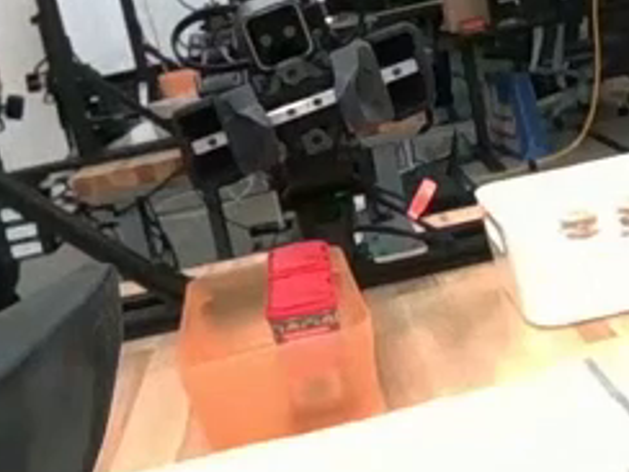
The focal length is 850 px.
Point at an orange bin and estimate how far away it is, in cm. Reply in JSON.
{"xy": [269, 390], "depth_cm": 52.3}
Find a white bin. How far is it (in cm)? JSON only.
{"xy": [607, 217], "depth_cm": 69.8}
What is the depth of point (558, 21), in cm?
374.8
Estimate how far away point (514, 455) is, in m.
0.46
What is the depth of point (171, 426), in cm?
58.4
